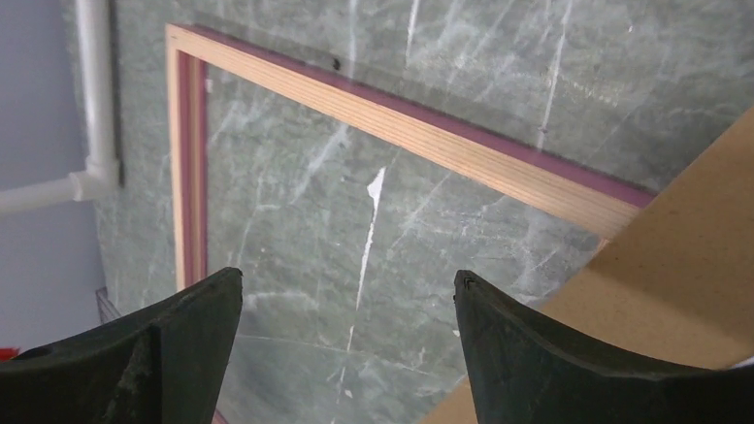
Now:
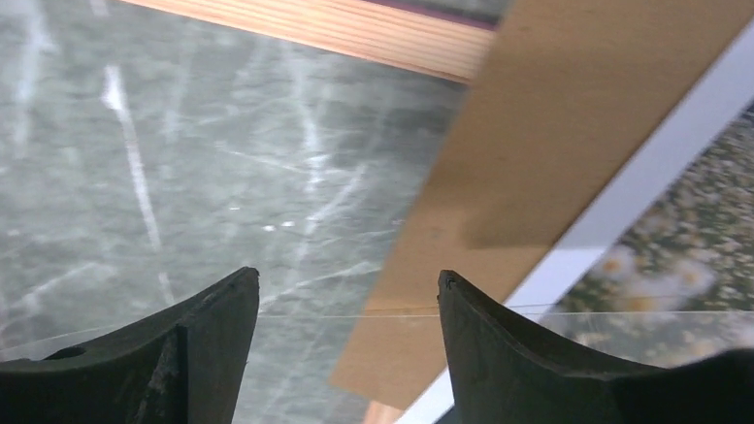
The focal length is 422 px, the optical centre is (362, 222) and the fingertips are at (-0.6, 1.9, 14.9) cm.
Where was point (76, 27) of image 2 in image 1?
[370, 136]
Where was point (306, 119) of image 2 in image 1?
[527, 261]
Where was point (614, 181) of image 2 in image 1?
out of view
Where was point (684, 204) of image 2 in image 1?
out of view
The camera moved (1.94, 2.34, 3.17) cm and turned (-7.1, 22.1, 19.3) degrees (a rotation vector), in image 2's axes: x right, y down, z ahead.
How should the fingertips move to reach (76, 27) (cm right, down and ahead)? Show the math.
Match in image 1: (370, 136)
Lens distortion: small
With the camera's turn undone = (370, 136) rotated by (7.1, -22.1, -19.3) degrees = (157, 102)
Shift in x = 157 − 76 = 81 px
Pixels from centre = 157 − 362 = -205 px
Depth = (focal length × move right − pixels from centre × move ahead) / shift = (422 × 1.94 − (-205) × 3.17) / 81 = (818.68 − (-649.85)) / 81 = 1468.53 / 81 = 18.1 cm
Right of the camera ≈ -12.5 cm
Down from the camera ≈ -8.5 cm
Offset = (right, down, depth) − fingertips = (-12.5, -8.5, 18.1) − (-0.6, 1.9, 14.9) = (-11.9, -10.4, 3.2) cm
Would the fingertips close on that exact spot? no
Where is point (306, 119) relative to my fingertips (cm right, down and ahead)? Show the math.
Match in image 1: (527, 261)
Lens distortion: small
With the camera's turn undone = (527, 261) rotated by (7.1, -22.1, -19.3) degrees = (354, 181)
Shift in y = 181 − 119 = 62 px
Pixels from centre = 181 − 222 = -41 px
Depth = (focal length × move down − pixels from centre × move ahead) / shift = (422 × 2.34 − (-41) × 3.17) / 62 = (987.48 − (-129.97)) / 62 = 1117.45 / 62 = 18.0 cm
Right of the camera = (x − centre x) × depth / focal length = (306 − 362) × 18.0 / 422 = -2.4 cm
Down from the camera = (y − centre y) × depth / focal length = (119 − 222) × 18.0 / 422 = -4.4 cm
Offset = (right, down, depth) − fingertips = (-2.4, -4.4, 18.0) − (-0.6, 1.9, 14.9) = (-1.8, -6.3, 3.1) cm
Would the fingertips close on that exact spot? no
